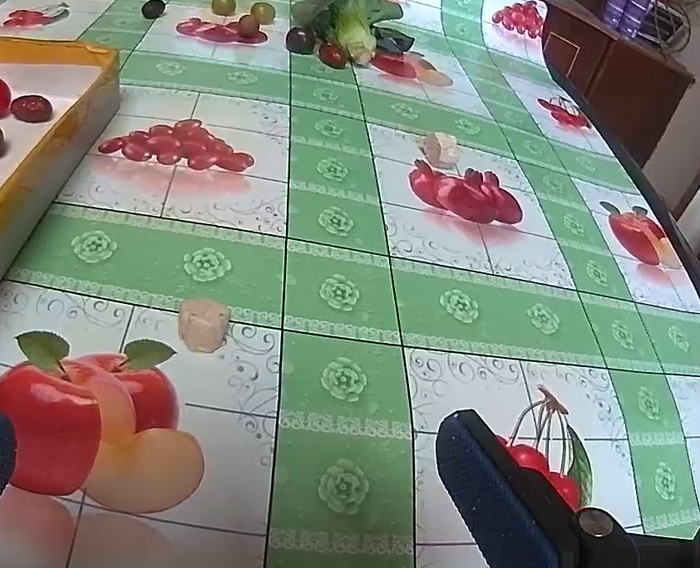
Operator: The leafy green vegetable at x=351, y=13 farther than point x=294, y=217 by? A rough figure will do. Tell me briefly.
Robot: 151 mm.
